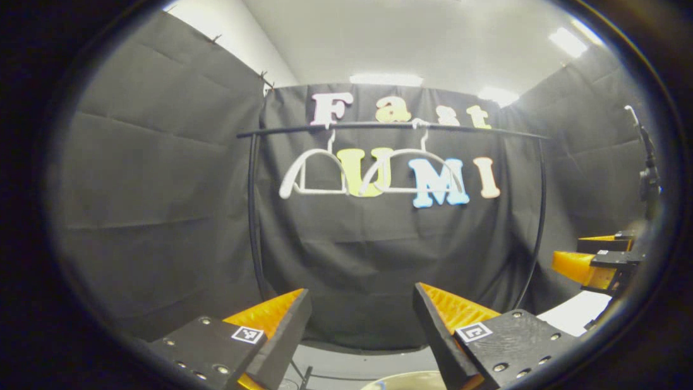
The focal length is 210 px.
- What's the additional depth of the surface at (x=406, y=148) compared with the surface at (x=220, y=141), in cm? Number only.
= 29.6
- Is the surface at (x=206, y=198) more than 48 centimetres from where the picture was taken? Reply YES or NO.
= YES
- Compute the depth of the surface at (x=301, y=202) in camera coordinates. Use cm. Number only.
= 108.9
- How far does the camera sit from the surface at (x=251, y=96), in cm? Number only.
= 106.5
